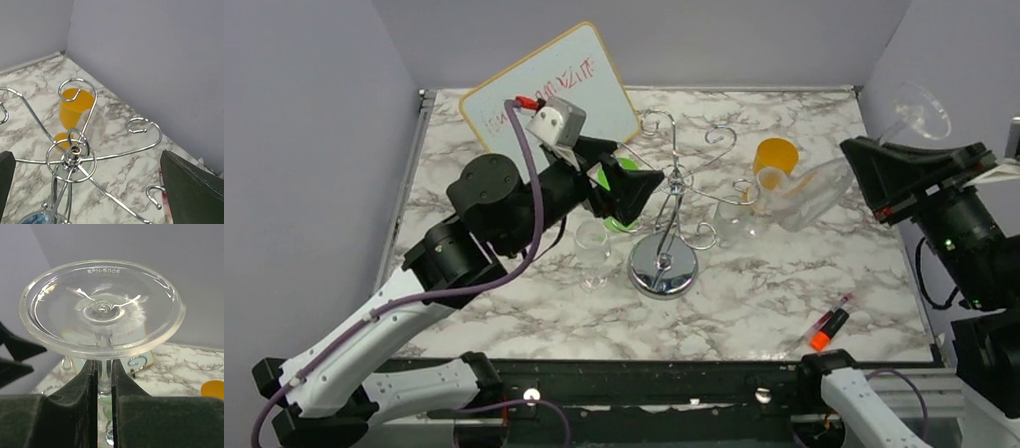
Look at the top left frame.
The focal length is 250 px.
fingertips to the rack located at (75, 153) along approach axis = 0.067 metres
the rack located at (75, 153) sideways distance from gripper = 0.019 metres left
